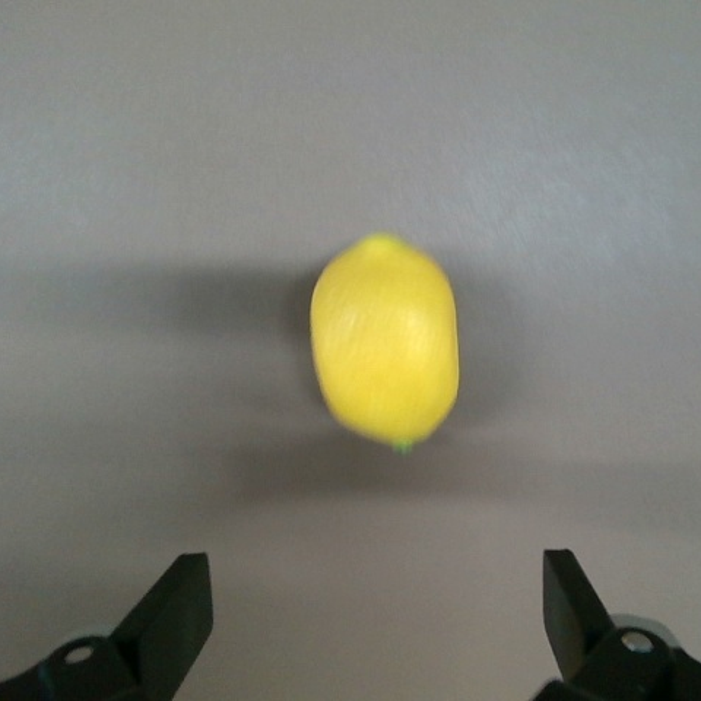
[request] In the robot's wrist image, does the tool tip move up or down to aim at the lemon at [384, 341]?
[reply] Up.
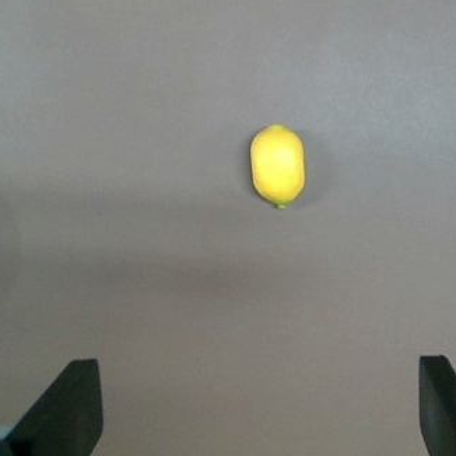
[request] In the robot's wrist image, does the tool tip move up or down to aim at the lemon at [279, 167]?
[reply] Up.
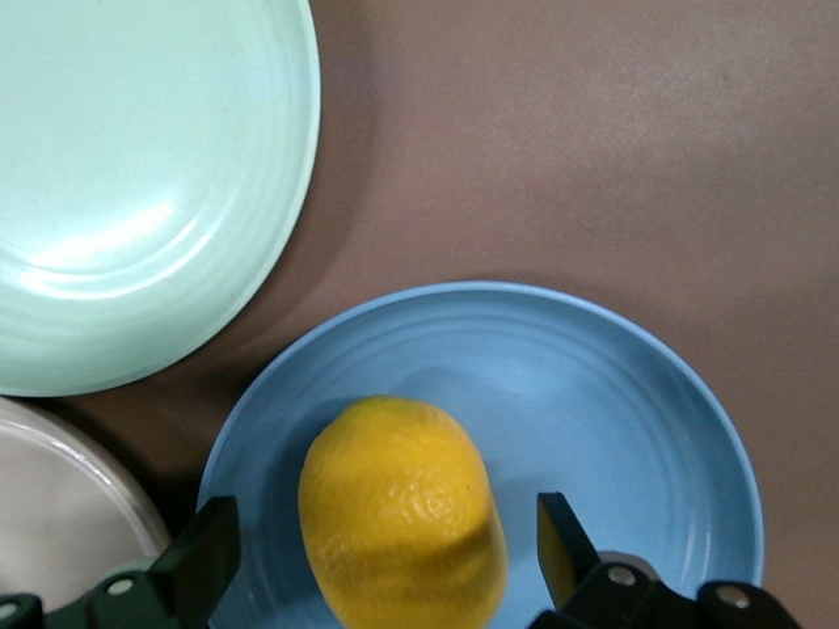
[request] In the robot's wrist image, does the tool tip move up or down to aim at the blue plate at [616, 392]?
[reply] Up.
